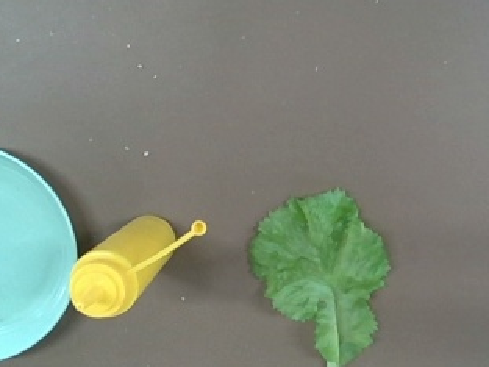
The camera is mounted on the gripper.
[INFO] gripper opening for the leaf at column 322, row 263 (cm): 10.9
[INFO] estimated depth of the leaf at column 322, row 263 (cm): 54.3
